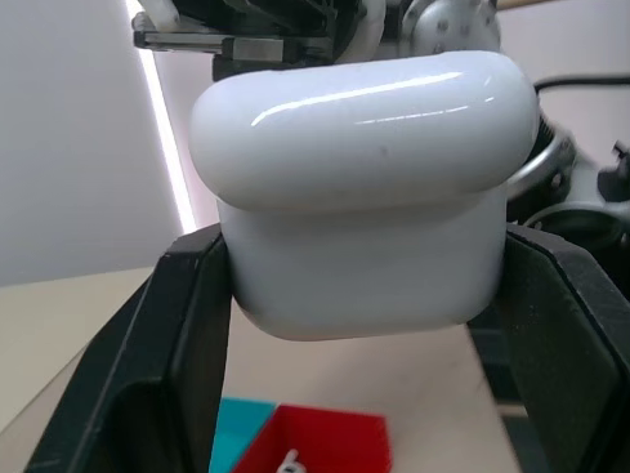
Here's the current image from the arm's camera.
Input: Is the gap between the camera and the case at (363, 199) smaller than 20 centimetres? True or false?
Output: True
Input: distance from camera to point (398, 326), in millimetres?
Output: 92 millimetres
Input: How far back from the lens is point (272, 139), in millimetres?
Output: 69 millimetres
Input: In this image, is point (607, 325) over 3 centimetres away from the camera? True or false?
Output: True
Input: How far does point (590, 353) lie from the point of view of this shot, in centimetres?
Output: 6.4 centimetres
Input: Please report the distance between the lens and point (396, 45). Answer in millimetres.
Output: 239 millimetres
